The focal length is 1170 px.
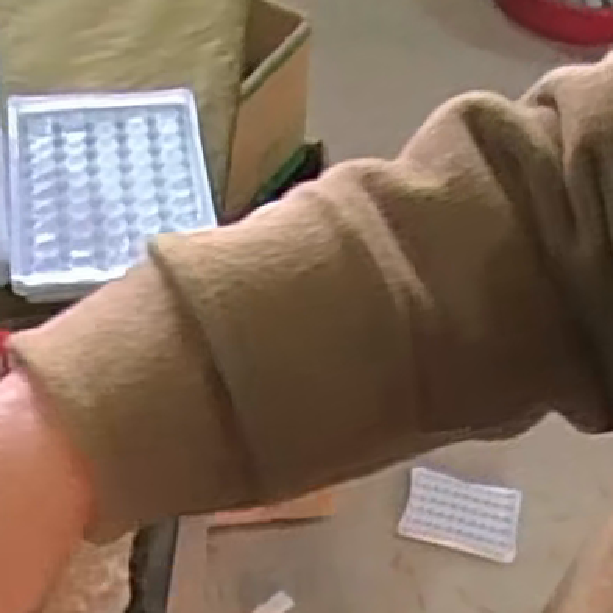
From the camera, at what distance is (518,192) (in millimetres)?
344

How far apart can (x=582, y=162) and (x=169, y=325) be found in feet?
0.429

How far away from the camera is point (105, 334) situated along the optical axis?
0.308m

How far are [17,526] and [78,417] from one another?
0.031 metres

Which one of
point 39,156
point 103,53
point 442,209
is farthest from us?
point 103,53

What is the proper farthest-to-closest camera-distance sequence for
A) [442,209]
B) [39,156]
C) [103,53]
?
[103,53]
[39,156]
[442,209]

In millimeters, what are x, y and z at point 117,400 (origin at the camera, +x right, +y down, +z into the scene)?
(-48, 24, 293)

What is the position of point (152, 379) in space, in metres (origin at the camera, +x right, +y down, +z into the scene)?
(-0.040, 0.019, 0.298)

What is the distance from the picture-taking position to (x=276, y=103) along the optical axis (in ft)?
3.506

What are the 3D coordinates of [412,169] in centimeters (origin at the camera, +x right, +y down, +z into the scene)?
(3.2, -4.2, 35.8)

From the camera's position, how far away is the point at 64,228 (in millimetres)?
525

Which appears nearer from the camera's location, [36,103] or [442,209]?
[442,209]

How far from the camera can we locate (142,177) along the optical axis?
0.551 metres

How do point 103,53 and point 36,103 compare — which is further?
point 103,53

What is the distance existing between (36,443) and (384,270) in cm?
10.5

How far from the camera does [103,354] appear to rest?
302 millimetres

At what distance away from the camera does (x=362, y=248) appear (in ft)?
1.054

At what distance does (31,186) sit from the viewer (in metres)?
0.537

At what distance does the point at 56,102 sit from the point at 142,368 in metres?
0.314

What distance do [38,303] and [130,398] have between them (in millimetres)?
223

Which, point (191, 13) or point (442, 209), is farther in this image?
point (191, 13)

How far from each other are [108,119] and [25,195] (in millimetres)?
71

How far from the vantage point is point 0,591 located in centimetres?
27.4
